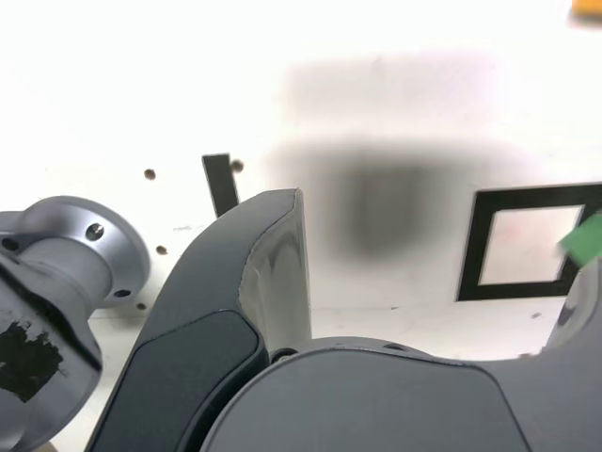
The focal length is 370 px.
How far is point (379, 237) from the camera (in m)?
0.285
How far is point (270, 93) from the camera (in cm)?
23.1
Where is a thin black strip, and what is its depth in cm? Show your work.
Position in the image: (218, 171)
Endpoints: (208, 187), (233, 181)
Apparent span = sqrt((233 - 208)^2 + (187 - 181)^2) = 26 px
Real span ≈ 1.9 cm
Distance from the camera = focal length * real span / apparent span = 370 * 1.9 / 26 = 27.0 cm
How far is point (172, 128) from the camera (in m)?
0.245
